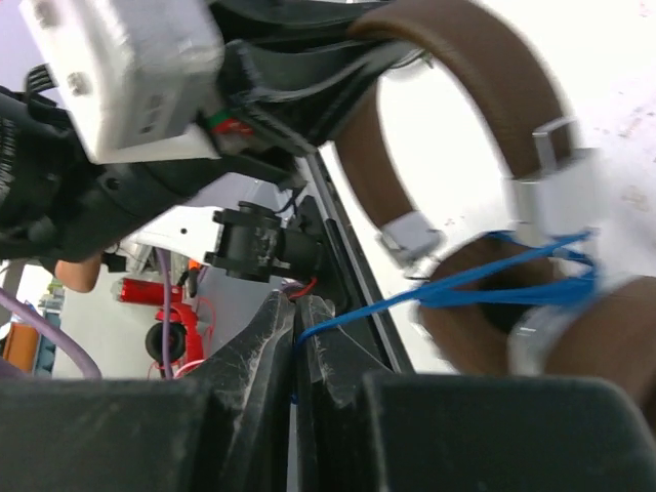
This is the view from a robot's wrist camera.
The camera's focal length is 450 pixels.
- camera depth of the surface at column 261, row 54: 0.156 m
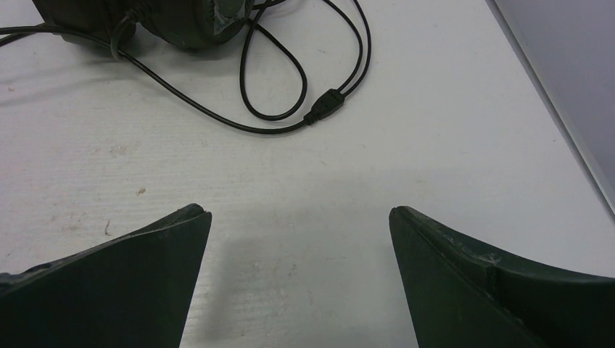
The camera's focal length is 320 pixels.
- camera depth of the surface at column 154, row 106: 0.226 m
